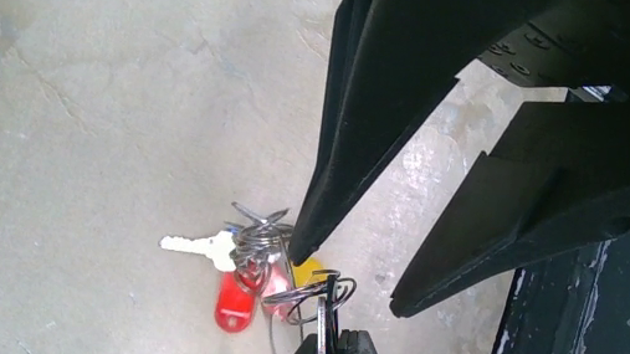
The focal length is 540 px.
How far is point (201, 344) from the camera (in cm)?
32.1
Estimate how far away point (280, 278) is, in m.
0.33
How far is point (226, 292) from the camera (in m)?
0.33
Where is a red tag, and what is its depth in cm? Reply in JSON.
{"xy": [234, 312], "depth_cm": 32.5}
